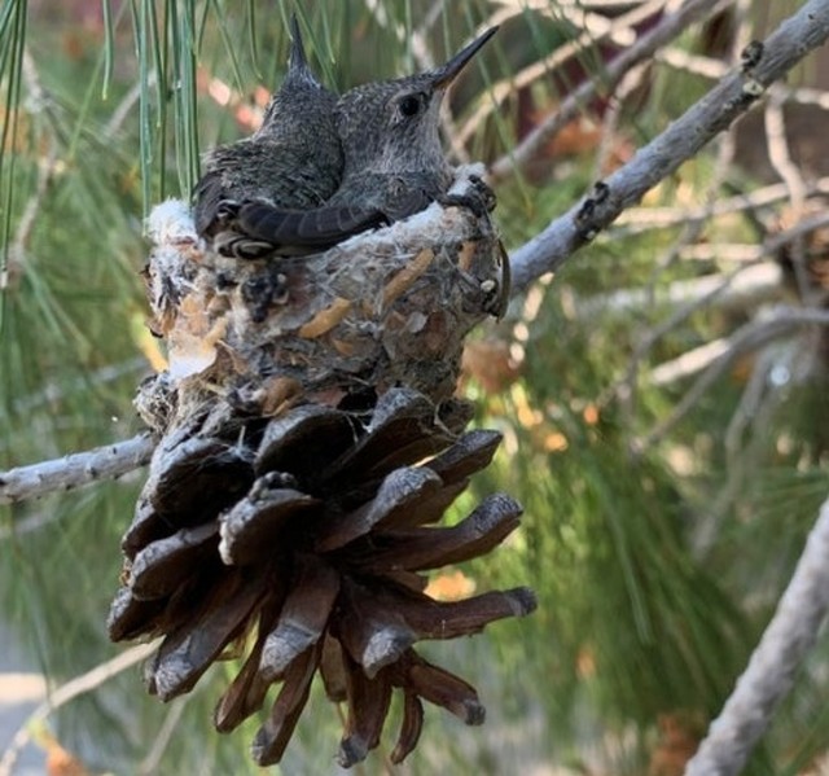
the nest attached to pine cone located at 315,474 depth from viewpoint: 24.5 cm.
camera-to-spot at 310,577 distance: 24.3 cm.
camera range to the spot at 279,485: 23.3 cm.
